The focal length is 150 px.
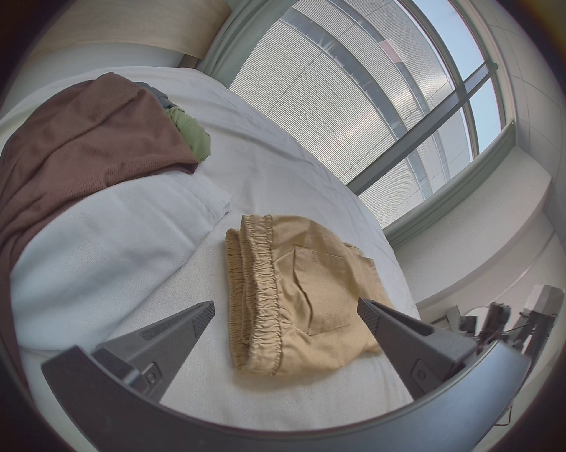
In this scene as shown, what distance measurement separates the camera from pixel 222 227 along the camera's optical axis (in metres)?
0.194

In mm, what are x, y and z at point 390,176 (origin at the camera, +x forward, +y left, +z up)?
(1241, -1031, 484)

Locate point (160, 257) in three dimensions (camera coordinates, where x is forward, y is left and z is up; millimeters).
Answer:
(109, 105, -27)

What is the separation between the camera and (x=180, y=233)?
13.0 cm

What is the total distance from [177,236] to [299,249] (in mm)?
154

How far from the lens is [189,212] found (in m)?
0.142

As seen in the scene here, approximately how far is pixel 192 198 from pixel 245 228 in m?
0.068

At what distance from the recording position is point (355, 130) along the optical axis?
1.051 metres

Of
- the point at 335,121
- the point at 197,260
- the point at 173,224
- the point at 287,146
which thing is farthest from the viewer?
the point at 335,121

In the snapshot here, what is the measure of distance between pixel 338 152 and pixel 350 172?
0.794 feet

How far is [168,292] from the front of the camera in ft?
0.367

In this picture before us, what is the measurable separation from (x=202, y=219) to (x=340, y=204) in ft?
2.048

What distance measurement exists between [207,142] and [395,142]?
5.213 feet

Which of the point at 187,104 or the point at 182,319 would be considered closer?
the point at 182,319

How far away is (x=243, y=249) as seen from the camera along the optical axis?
150 mm

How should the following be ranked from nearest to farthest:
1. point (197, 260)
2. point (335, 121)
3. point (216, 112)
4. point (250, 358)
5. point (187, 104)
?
point (250, 358) < point (197, 260) < point (187, 104) < point (216, 112) < point (335, 121)

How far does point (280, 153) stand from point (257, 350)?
549 millimetres

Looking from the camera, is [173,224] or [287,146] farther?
[287,146]

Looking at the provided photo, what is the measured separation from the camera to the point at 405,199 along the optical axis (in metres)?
1.416

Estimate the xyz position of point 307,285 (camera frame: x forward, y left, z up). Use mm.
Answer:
(193, -32, -78)

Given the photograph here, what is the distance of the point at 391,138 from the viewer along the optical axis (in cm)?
107.5

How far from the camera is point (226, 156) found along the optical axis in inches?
11.46
